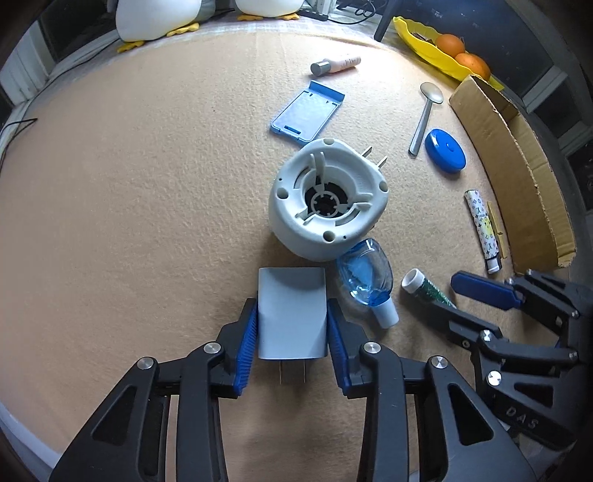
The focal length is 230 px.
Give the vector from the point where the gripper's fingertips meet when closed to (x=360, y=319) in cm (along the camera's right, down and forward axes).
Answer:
(4.3, 1.1, 0.1)

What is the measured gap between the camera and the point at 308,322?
10.6cm

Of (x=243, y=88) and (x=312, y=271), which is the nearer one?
(x=312, y=271)

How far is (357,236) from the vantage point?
0.097 meters

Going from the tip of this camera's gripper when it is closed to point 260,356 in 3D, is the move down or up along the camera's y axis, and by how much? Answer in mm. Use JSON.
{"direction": "down", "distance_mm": 19}

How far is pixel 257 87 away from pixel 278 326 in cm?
20.0

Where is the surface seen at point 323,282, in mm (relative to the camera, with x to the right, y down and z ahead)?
(16, 18, 112)

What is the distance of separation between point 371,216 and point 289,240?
1.51 inches

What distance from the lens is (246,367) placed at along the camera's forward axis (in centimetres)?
8.2

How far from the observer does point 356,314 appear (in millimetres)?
132

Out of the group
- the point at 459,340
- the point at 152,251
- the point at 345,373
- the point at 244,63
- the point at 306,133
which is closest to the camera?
the point at 345,373

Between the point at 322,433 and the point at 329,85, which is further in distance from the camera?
the point at 329,85

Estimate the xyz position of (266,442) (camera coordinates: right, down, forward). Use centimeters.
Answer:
(-1.6, 12.3, 10.3)

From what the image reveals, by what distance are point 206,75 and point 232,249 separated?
0.625ft

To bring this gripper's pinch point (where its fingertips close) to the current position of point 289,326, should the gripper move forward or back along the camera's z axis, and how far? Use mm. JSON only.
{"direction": "back", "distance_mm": 25}

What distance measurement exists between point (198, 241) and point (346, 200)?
0.090m

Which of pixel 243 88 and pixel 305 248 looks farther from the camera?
pixel 243 88

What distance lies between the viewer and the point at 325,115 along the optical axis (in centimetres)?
16.7

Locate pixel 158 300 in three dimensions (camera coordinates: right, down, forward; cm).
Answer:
(-8.2, 3.3, 12.0)

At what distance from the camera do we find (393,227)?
0.151 meters

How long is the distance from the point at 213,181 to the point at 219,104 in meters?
0.083

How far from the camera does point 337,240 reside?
0.095 meters

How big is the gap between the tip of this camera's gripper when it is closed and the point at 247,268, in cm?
3.4

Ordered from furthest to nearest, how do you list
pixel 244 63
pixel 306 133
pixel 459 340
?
pixel 244 63
pixel 306 133
pixel 459 340

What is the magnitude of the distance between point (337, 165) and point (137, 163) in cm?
15.1

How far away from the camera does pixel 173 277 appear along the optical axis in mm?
124

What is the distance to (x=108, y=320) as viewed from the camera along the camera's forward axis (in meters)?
0.110
